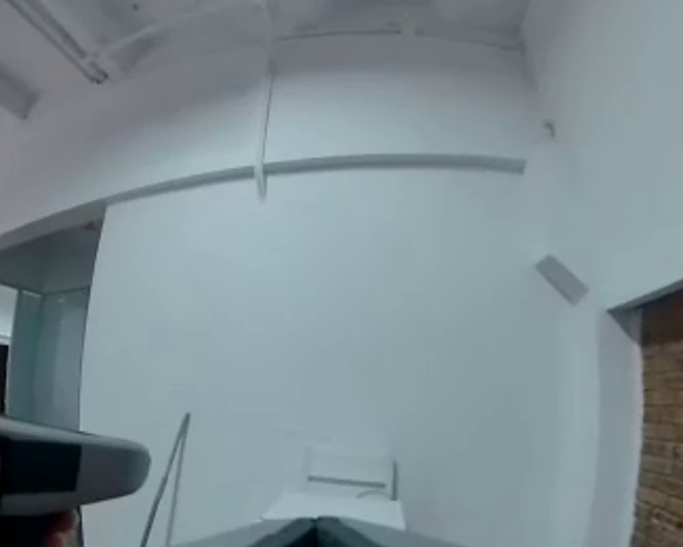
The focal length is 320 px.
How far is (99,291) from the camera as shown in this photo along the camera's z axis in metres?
1.460

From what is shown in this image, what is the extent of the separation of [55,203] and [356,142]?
1901 mm

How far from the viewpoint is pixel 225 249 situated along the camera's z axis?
1439 millimetres

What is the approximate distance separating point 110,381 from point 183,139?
1.345m

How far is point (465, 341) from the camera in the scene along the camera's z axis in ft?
3.896

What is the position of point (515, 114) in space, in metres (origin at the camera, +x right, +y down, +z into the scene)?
(0.864, -0.829, 1.505)

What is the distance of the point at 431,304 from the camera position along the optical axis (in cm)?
125.3

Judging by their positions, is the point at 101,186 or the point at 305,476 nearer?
the point at 305,476

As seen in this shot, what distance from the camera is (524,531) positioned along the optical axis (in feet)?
2.918

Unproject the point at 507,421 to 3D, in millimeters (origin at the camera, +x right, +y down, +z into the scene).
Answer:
(653, 538, 1061)

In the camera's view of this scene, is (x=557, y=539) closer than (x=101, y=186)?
Yes

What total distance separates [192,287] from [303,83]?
123.9 centimetres

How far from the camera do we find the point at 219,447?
1123mm

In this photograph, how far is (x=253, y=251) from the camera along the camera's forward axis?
4.649ft

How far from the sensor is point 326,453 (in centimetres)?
106.3

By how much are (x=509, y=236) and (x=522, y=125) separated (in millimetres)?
621

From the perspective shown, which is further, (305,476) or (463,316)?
(463,316)

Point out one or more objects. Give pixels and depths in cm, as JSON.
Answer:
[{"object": "microwave", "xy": [349, 487], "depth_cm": 100.5}]
